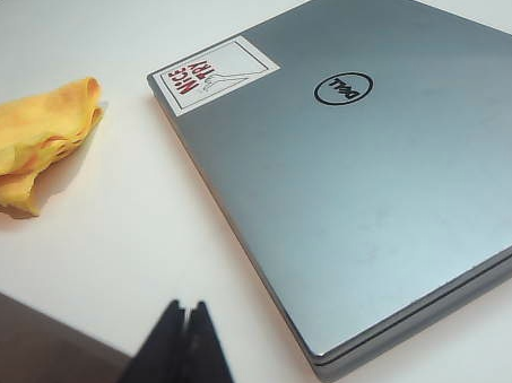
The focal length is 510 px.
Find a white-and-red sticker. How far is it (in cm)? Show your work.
Location: (228, 67)
Edge pixels: (164, 95), (260, 51)
Span in pixels = sqrt((260 - 164)**2 + (95 - 51)**2) = 106 px
Physical span ~ 8.9 cm
Distance = focal length * physical span / span in pixels = 510 * 8.9 / 106 = 42.8 cm
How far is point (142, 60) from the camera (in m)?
0.553
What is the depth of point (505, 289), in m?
0.226
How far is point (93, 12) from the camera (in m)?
0.749
